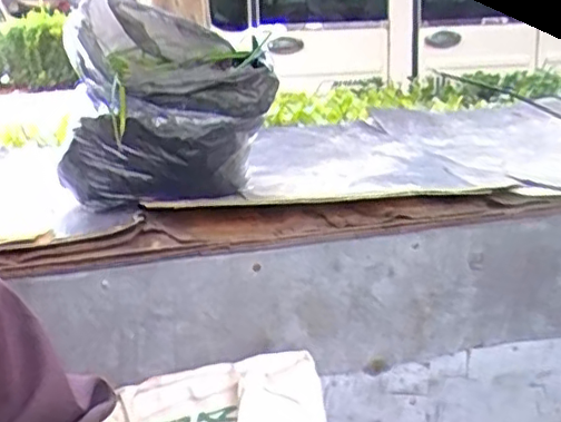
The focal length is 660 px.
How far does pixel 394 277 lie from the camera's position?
0.941 m

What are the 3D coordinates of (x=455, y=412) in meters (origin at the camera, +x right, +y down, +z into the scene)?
(0.271, 0.311, 1.035)

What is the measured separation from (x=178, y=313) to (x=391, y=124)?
2.990ft

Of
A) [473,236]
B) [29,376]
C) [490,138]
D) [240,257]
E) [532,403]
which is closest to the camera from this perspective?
[29,376]

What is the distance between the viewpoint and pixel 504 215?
0.997 metres

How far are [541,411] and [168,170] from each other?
70.8 centimetres

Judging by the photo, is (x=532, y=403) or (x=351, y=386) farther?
(x=532, y=403)

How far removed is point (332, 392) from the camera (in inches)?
37.73

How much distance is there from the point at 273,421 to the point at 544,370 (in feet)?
1.553

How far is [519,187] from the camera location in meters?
1.052

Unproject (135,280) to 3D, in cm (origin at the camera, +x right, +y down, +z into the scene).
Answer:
(-18.4, 8.7, 83.7)

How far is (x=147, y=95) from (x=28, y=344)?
62.0 centimetres

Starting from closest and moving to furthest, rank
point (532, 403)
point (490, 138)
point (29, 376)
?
1. point (29, 376)
2. point (532, 403)
3. point (490, 138)

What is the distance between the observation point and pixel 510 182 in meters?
1.097

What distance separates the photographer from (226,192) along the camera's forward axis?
1025 mm

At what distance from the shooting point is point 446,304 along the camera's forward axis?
975mm

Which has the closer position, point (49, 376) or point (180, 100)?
point (49, 376)

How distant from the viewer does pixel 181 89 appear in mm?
889

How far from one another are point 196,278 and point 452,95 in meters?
1.972

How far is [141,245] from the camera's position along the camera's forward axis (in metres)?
0.832

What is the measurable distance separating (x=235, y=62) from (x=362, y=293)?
0.400 meters

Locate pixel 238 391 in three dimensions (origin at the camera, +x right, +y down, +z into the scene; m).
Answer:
(-0.052, 0.225, 0.833)

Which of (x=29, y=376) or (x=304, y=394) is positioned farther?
(x=304, y=394)
